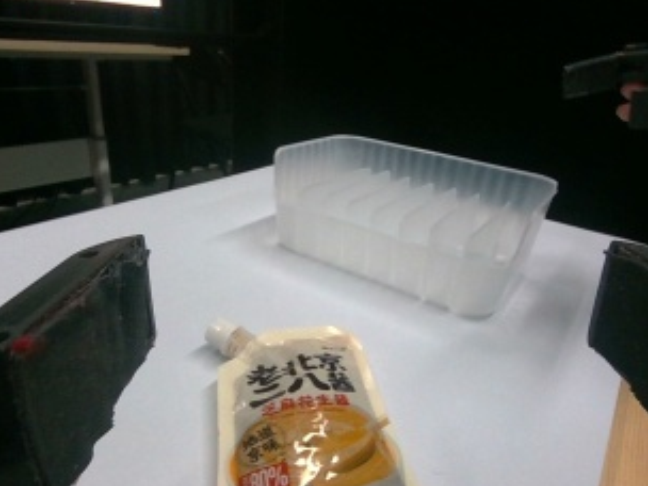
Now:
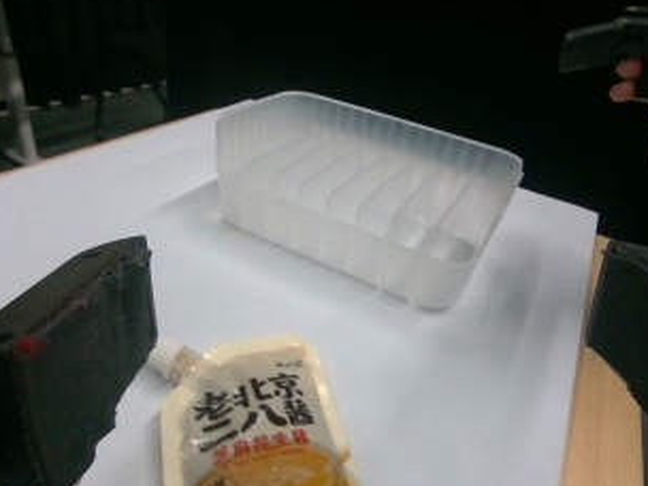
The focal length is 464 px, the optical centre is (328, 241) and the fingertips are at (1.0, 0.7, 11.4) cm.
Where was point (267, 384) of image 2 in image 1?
[313, 359]
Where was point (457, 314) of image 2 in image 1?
[498, 322]
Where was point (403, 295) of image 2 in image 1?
[445, 303]
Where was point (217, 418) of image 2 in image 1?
[267, 384]
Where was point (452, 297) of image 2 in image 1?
[493, 306]
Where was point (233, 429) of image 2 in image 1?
[281, 390]
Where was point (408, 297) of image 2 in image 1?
[449, 305]
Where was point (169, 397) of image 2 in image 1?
[225, 368]
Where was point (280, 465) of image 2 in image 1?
[322, 419]
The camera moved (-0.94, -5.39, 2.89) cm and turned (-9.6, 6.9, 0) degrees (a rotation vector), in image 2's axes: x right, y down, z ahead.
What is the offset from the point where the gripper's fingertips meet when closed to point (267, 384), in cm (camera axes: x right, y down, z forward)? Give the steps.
Same point in image 1: (313, 359)
Lens distortion: small
Without the rotation = (313, 359) rotated by (9.6, -6.9, 0) degrees = (258, 280)
Shift in y = 280 - 384 = -104 px
Pixels from centre = 280 - 241 = 39 px
Depth = (focal length * move down - pixels from centre * move ahead) / shift = (464 * (-5.39) - 39 * 2.89) / (-104) = (-2500.96 - 112.71) / (-104) = -2613.67 / (-104) = 25.1 cm
Right of the camera = (x - centre x) * depth / focal length = (267 - 328) * 25.1 / 464 = -3.3 cm
Down from the camera = (y - centre y) * depth / focal length = (384 - 241) * 25.1 / 464 = 7.7 cm
From the fingertips = (right, down, depth) - fingertips = (-3.3, 7.7, 25.1) - (1.0, 0.7, 11.4) = (-4.3, 7.0, 13.7) cm
Between the fingers? no
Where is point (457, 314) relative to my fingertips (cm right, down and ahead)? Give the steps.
Same point in image 1: (498, 322)
Lens distortion: small
Without the rotation = (498, 322) rotated by (9.6, -6.9, 0) degrees = (435, 242)
Shift in y = 242 - 314 = -72 px
Pixels from centre = 242 - 241 = 1 px
Depth = (focal length * move down - pixels from centre * move ahead) / shift = (464 * (-5.39) - 1 * 2.89) / (-72) = (-2500.96 - 2.89) / (-72) = -2503.85 / (-72) = 34.8 cm
Right of the camera = (x - centre x) * depth / focal length = (457 - 328) * 34.8 / 464 = 9.7 cm
Down from the camera = (y - centre y) * depth / focal length = (314 - 241) * 34.8 / 464 = 5.5 cm
From the fingertips = (right, down, depth) - fingertips = (9.7, 5.5, 34.8) - (1.0, 0.7, 11.4) = (8.7, 4.8, 23.4) cm
Between the fingers? no
